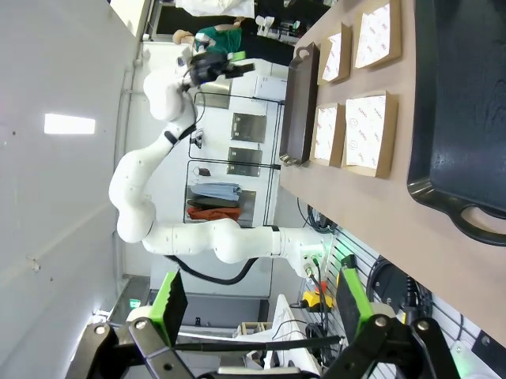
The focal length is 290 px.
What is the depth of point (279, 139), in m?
4.37
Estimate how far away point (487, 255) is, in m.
0.23
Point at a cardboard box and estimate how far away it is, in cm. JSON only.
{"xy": [327, 145], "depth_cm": 67.3}
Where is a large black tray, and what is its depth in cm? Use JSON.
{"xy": [457, 166], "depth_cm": 28.2}
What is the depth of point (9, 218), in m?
1.50
